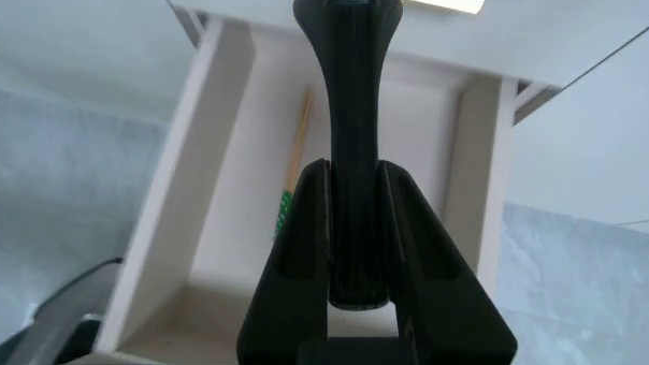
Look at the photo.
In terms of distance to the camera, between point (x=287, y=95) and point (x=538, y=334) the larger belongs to point (x=538, y=334).
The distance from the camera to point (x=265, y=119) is 531 millimeters.
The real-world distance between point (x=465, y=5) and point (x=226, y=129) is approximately 339 millimeters.
